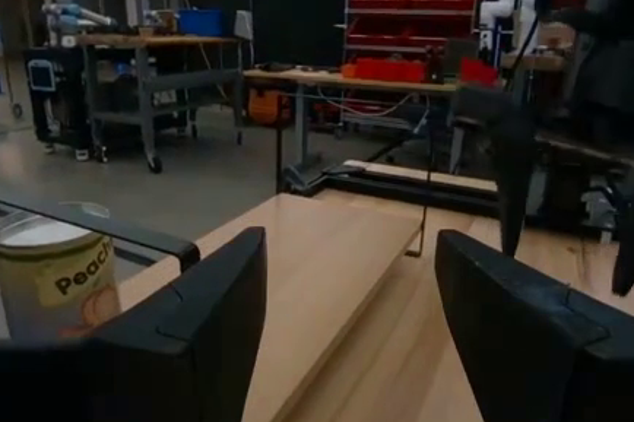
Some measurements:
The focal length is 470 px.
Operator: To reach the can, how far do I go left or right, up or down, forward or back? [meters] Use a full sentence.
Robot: The gripper-frame move from the fingertips to the can is 0.158 m left, 0.078 m down and 0.134 m forward.
